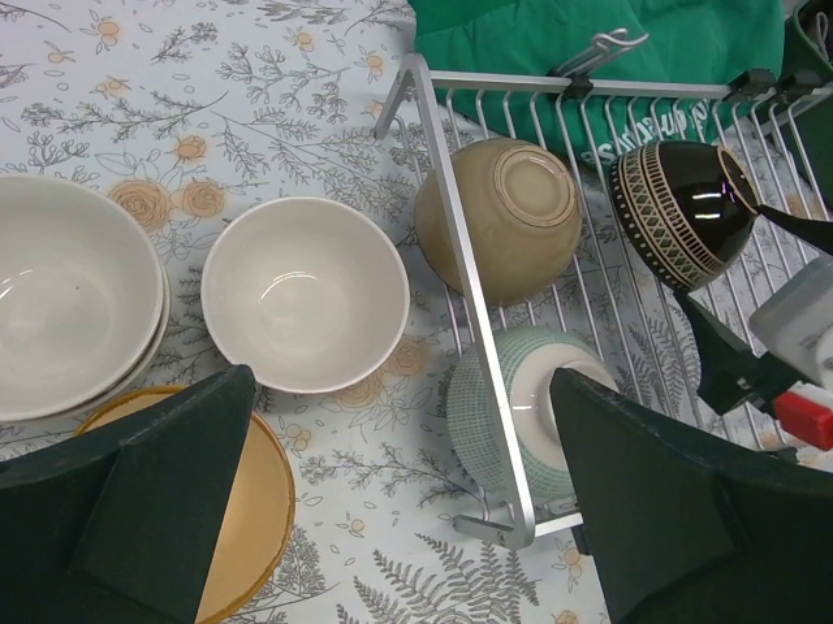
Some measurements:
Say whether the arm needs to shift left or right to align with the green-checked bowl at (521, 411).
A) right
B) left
A
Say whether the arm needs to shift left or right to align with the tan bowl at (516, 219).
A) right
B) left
A
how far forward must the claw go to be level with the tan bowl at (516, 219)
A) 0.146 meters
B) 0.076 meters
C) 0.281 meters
A
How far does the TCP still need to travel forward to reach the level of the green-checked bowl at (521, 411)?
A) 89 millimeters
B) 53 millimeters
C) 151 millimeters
B
